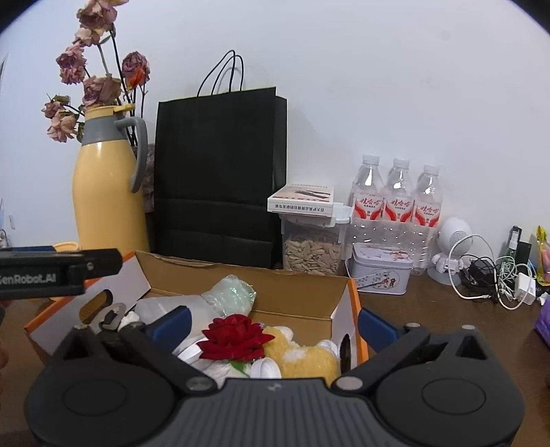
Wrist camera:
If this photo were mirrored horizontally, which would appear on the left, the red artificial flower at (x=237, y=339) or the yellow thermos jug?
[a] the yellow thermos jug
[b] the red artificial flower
b
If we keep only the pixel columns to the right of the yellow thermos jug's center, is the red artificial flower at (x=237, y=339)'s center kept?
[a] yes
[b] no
a
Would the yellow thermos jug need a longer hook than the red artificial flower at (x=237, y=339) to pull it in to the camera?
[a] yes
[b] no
a
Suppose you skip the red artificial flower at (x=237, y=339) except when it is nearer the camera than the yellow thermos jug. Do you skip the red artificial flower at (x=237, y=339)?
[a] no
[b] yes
a
